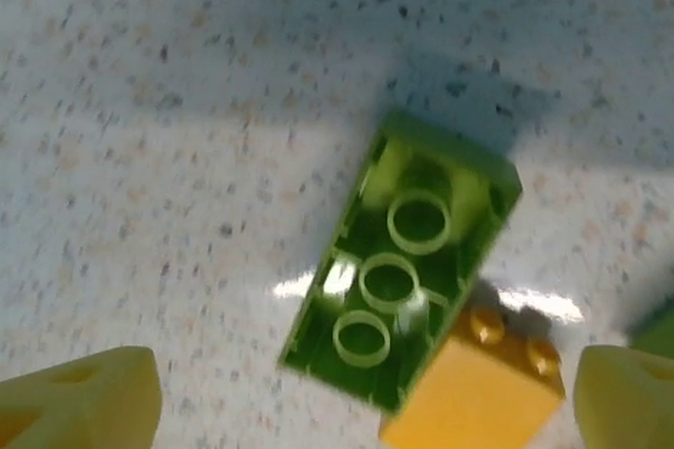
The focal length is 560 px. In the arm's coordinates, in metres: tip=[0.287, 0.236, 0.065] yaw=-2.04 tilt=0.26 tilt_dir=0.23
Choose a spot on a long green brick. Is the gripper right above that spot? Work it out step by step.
Long green brick: pixel (400, 283)
Where the gripper would land: (389, 287)
Offset right in the image ≈ 0.002 m
Offset up in the image ≈ 0.001 m
Image right, in the arm's axes = (cos(yaw), sin(yaw)) = (cos(-2.04), sin(-2.04)) = (-0.452, -0.892)
Image up, in the arm's axes = (-sin(yaw), cos(yaw)) = (0.892, -0.452)
Move = offset right × image right + offset up × image up = 0.002 × (-0.452, -0.892) + 0.001 × (0.892, -0.452) = (0.000, -0.002) m
Goal = tip + move = (0.287, 0.236) + (0.000, -0.002) = (0.287, 0.234) m
Distance to move = √(0.000² + (-0.002)²) = 0.002 m
Lined up (within 0.02 m)? 0.002 < 0.02, so yes
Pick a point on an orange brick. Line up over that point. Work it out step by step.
Orange brick: pixel (471, 419)
Where the gripper would land: (389, 287)
Offset right in the image ≈ 0.019 m
Offset up in the image ≈ -0.037 m
Image right, in the arm's axes = (cos(yaw), sin(yaw)) = (cos(-2.04), sin(-2.04)) = (-0.452, -0.892)
Image up, in the arm's axes = (-sin(yaw), cos(yaw)) = (0.892, -0.452)
Move = offset right × image right + offset up × image up = 0.019 × (-0.452, -0.892) + (-0.037) × (0.892, -0.452) = (-0.042, 0.000) m
Goal = tip + move = (0.287, 0.236) + (-0.042, 0.000) = (0.245, 0.236) m
Distance to move = √((-0.042)² + 0.000²) = 0.042 m
Lined up before the move (within 0.02 m)? 0.042 ≥ 0.02, so no
